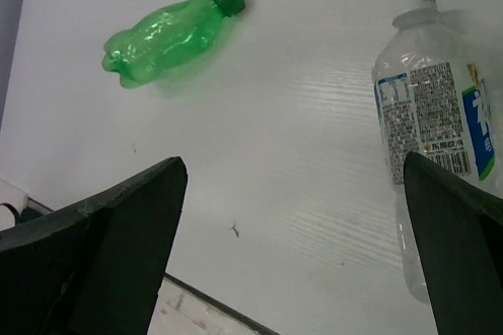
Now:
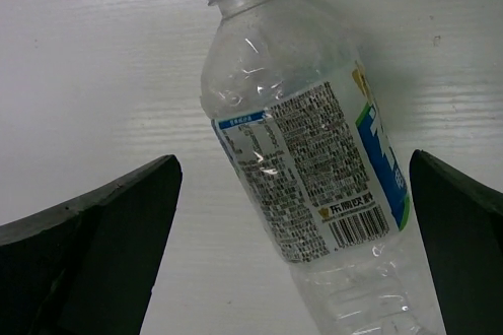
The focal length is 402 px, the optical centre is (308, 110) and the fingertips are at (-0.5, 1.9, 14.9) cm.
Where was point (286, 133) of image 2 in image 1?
[416, 90]
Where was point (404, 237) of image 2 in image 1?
[483, 186]
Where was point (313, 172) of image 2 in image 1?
[427, 117]
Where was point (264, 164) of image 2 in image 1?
[397, 107]
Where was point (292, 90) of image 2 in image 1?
[426, 63]
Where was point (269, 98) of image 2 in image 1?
[411, 67]
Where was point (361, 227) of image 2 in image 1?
[450, 165]
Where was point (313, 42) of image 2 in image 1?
[446, 42]
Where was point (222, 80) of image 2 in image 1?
[388, 57]
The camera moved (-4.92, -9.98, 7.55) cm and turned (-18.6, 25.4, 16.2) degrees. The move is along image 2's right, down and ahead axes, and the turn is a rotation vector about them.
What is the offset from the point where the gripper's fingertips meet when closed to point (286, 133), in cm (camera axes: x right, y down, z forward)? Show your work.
In image 1: (416, 90)
Lens distortion: small
Corrected for the turn = (416, 90) rotated by (18.6, -25.4, -16.2) degrees = (206, -53)
Shift in y = -53 - 133 = -186 px
Pixels from centre = -53 - 110 = -163 px
Depth = (focal length * move down - pixels from centre * move ahead) / shift = (402 * (-9.98) - (-163) * 7.55) / (-186) = (-4011.96 - (-1230.65)) / (-186) = -2781.31 / (-186) = 15.0 cm
Right of the camera = (x - centre x) * depth / focal length = (286 - 308) * 15.0 / 402 = -0.8 cm
Down from the camera = (y - centre y) * depth / focal length = (133 - 110) * 15.0 / 402 = 0.9 cm
From the fingertips = (right, down, depth) - fingertips = (-0.8, 0.9, 15.0) - (-0.5, 1.9, 14.9) = (-0.3, -1.0, 0.1) cm
Between the fingers? maybe
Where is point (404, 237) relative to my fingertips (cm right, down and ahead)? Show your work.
In image 1: (483, 186)
Lens distortion: small
Corrected for the turn = (483, 186) rotated by (18.6, -25.4, -16.2) degrees = (291, 29)
Shift in y = 29 - 237 = -208 px
Pixels from centre = 29 - 110 = -81 px
Depth = (focal length * move down - pixels from centre * move ahead) / shift = (402 * (-9.98) - (-81) * 7.55) / (-208) = (-4011.96 - (-611.55)) / (-208) = -3400.41 / (-208) = 16.3 cm
Right of the camera = (x - centre x) * depth / focal length = (404 - 308) * 16.3 / 402 = 3.9 cm
Down from the camera = (y - centre y) * depth / focal length = (237 - 110) * 16.3 / 402 = 5.1 cm
From the fingertips = (right, down, depth) - fingertips = (3.9, 5.1, 16.3) - (-0.5, 1.9, 14.9) = (4.4, 3.2, 1.4) cm
Between the fingers? no
